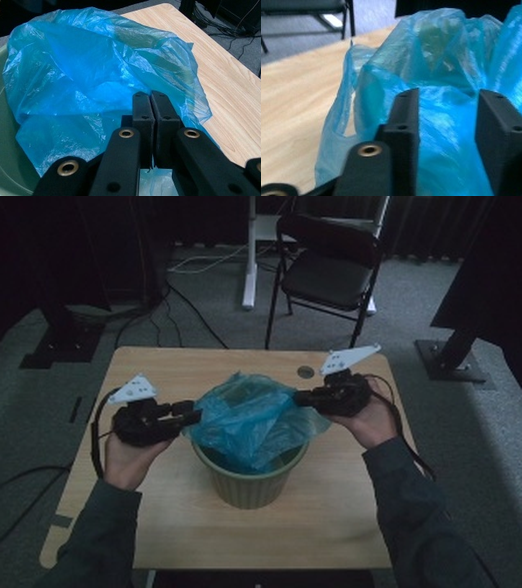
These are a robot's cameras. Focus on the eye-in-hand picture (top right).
the spot at (328, 34) observed depth: 1.760 meters.
far object the spot at (385, 93) vs the spot at (422, 22): The spot at (422, 22).
the spot at (501, 139) or the spot at (281, 94) in front: The spot at (501, 139).
the spot at (268, 26) depth (from camera): 1.731 meters.
depth reading for the spot at (274, 111): 0.411 meters.
dist the spot at (268, 26) to the spot at (328, 34): 0.369 meters.
line length the spot at (281, 94) to the spot at (274, 111): 0.037 meters.
